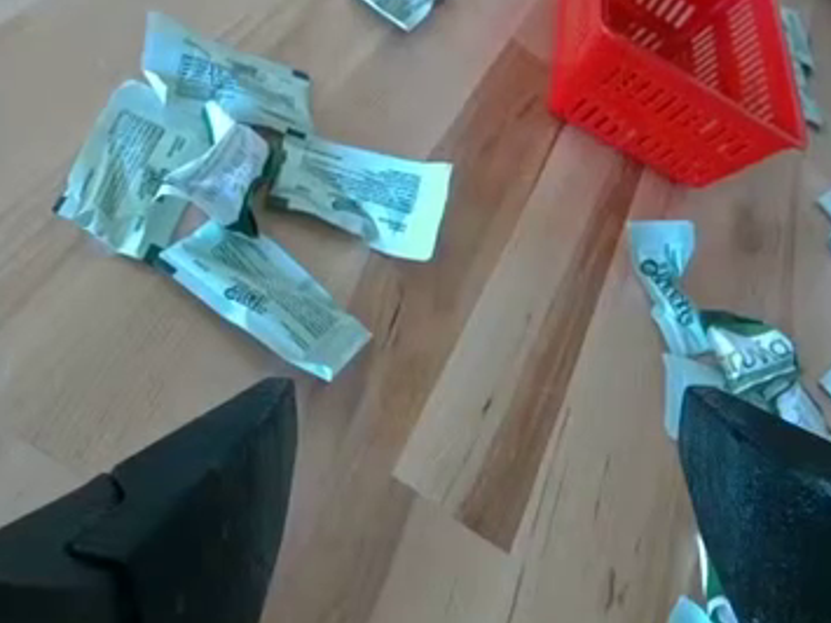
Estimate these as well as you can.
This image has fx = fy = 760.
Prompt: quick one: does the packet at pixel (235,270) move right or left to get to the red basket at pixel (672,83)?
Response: right

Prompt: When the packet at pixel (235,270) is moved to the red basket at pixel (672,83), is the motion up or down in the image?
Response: up

